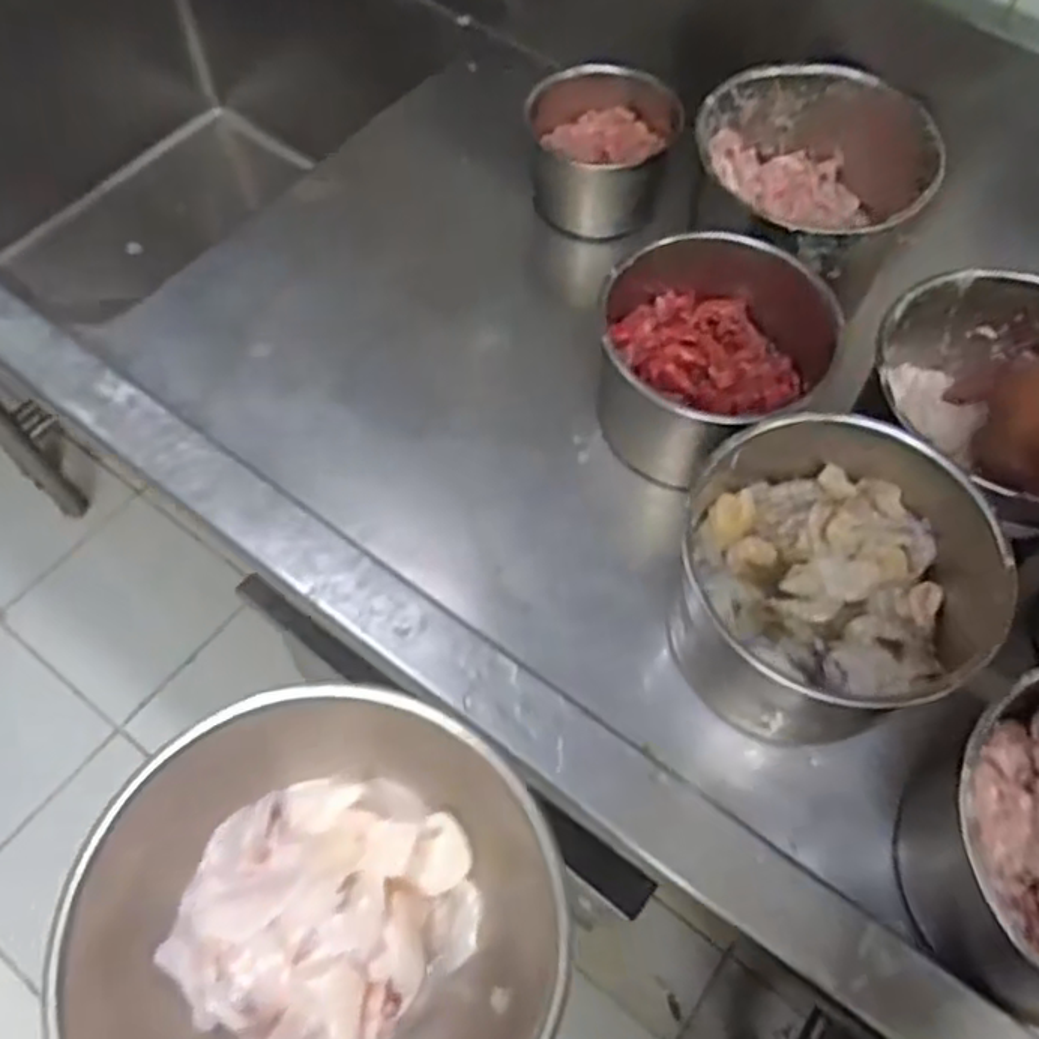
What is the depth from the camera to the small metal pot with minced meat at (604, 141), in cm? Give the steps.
Edge pixels: (601, 63), (601, 241)
Physical size across the line of sight ≈ 15.0 cm
Size in pixels = 241 - 63 = 178 px
Focal length ≈ 890 px
Depth = focal length × physical size / size in pixels = 890 × 15.0 / 178 = 75.0 cm
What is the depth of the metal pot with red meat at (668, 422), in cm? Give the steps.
Edge pixels: (685, 233), (685, 490)
Physical size across the line of sight ≈ 17.9 cm
Size in pixels = 490 - 233 = 257 px
Depth = focal length × physical size / size in pixels = 890 × 17.9 / 257 = 62.0 cm
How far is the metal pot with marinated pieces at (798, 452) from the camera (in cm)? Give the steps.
Edge pixels: (679, 579), (1018, 579)
Physical size across the line of sight ≈ 20.6 cm
Size in pixels = 1018 - 679 = 339 px
Depth = focal length × physical size / size in pixels = 890 × 20.6 / 339 = 54.1 cm
